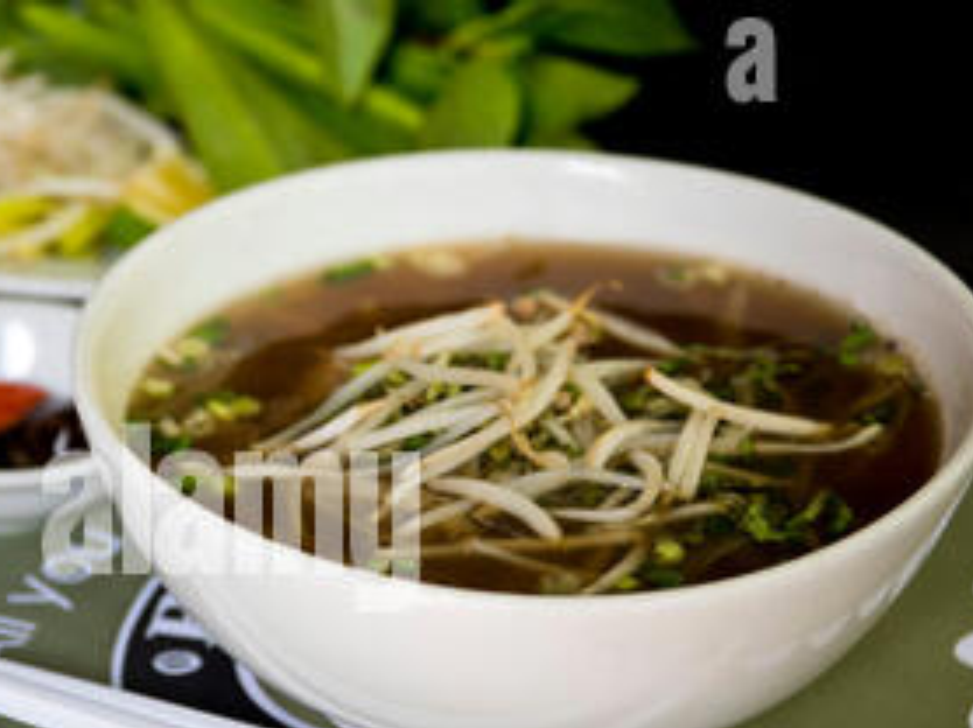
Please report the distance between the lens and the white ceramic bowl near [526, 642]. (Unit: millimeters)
385 mm
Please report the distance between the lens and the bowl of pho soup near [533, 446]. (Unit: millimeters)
457 mm
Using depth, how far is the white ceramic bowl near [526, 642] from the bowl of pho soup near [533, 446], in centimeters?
8.1 cm
